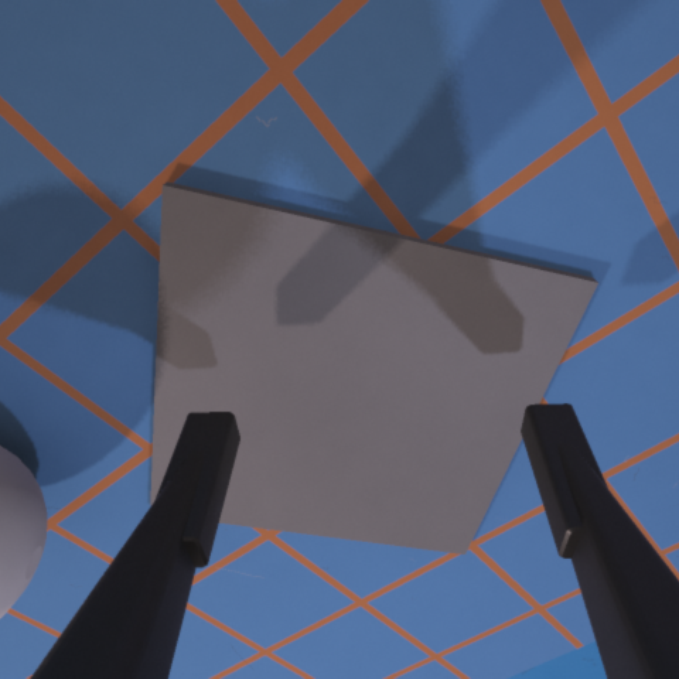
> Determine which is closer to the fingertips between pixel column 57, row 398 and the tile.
tile
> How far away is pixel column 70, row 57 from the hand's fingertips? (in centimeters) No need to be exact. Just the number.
9
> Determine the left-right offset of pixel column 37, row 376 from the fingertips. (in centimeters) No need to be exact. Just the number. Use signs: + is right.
-9
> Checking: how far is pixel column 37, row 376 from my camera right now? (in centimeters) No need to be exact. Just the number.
13
